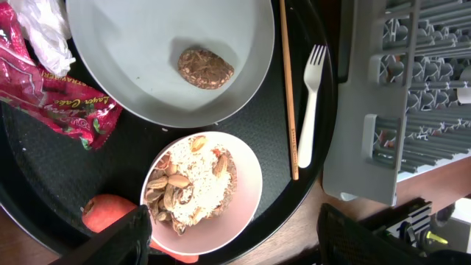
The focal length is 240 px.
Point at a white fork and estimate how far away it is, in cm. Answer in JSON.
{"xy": [313, 71], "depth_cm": 30.9}
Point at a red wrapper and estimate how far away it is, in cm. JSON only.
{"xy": [76, 110], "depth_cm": 18.9}
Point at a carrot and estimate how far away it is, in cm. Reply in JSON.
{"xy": [107, 207], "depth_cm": 19.9}
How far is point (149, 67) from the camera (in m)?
0.223
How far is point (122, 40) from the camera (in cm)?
20.9
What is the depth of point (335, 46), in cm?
33.1
